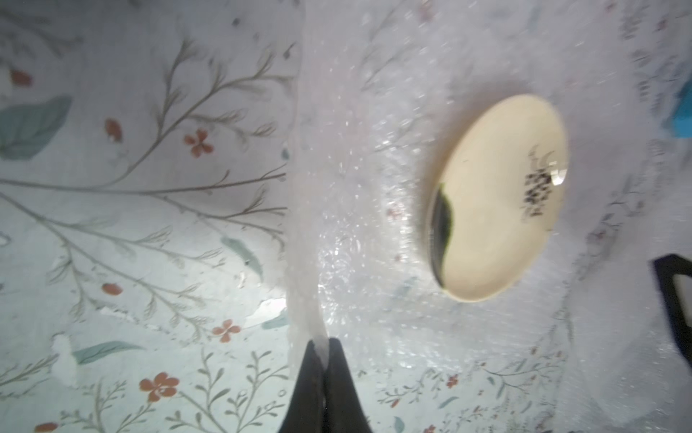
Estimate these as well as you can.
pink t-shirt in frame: no
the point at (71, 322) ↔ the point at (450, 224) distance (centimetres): 22.8
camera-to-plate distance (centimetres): 19.5
